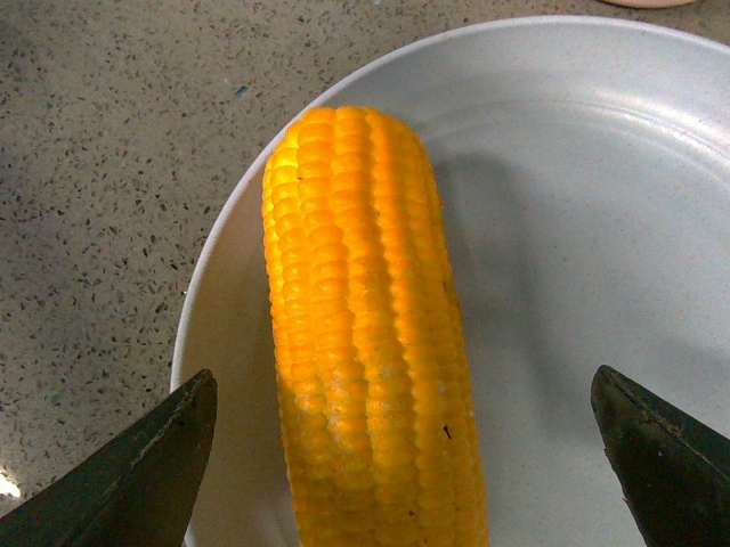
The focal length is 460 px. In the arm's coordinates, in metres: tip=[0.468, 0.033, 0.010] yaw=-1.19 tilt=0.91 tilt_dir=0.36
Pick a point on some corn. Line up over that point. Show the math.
Corn: at (379, 427)
Going straight down, the gripper lands at: (400, 380)
Error right in the image ≈ -0.004 m
Error up in the image ≈ -0.010 m
Image right, in the arm's axes = (cos(yaw), sin(yaw)) = (cos(-1.19), sin(-1.19)) = (0.372, -0.928)
Image up, in the arm's axes = (-sin(yaw), cos(yaw)) = (0.928, 0.372)
Move = error right * image right + error up * image up = -0.004 * (0.372, -0.928) + (-0.010) * (0.928, 0.372) = (-0.011, 0.000) m
New position = tip + move = (0.468, 0.033) + (-0.011, 0.000) = (0.457, 0.033) m
Distance to move = sqrt((-0.011)^2 + 0.000^2) = 0.011 m
Lined up before moving (within 0.02 m)? 0.011 < 0.02, so yes
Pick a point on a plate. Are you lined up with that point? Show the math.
Plate: at (574, 133)
Going straight down, the gripper lands at: (400, 380)
Error right in the image ≈ 0.064 m
Error up in the image ≈ 0.089 m
Image right, in the arm's axes = (cos(yaw), sin(yaw)) = (cos(-1.19), sin(-1.19)) = (0.372, -0.928)
Image up, in the arm's axes = (-sin(yaw), cos(yaw)) = (0.928, 0.372)
Move = error right * image right + error up * image up = 0.064 * (0.372, -0.928) + 0.089 * (0.928, 0.372) = (0.106, -0.026) m
New position = tip + move = (0.468, 0.033) + (0.106, -0.026) = (0.574, 0.007) m
Distance to move = sqrt(0.106^2 + (-0.026)^2) = 0.109 m
Lined up (within 0.02 m)? 0.109 >= 0.02, so no
